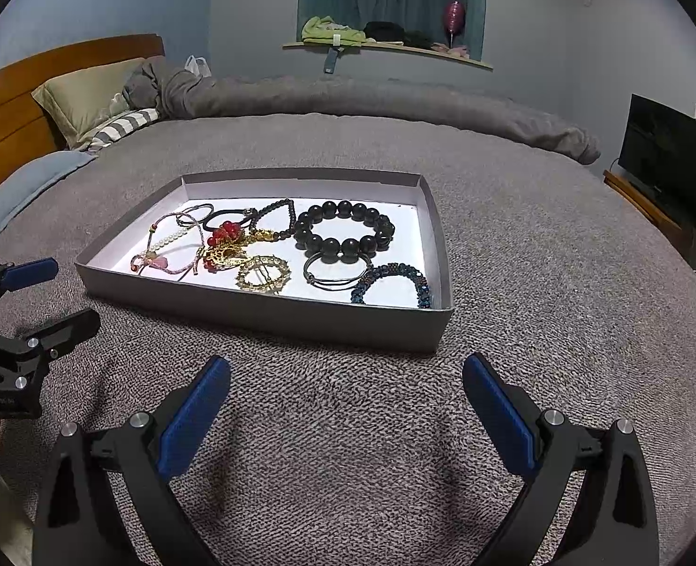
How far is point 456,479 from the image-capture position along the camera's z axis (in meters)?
0.110

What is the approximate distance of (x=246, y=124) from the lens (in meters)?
0.646

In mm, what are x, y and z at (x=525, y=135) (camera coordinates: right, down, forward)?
(527, -430, 655)

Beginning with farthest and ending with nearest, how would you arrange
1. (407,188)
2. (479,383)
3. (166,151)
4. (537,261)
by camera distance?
(166,151)
(407,188)
(537,261)
(479,383)

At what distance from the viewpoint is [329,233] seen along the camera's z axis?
0.249 meters

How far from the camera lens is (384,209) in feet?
0.927

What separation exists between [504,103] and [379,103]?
41.2cm

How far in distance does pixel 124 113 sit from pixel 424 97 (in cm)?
113.0

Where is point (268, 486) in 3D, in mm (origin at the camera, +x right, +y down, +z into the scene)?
(-37, 97, 109)

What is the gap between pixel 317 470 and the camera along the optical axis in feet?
0.381

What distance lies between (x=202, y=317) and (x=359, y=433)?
11.4cm

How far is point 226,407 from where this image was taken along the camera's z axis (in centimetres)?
12.9

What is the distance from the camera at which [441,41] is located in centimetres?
174.4

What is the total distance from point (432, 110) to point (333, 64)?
157.4 cm

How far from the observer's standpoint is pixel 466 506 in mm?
100

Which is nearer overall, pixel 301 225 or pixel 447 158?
pixel 301 225

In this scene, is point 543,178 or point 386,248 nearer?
point 386,248
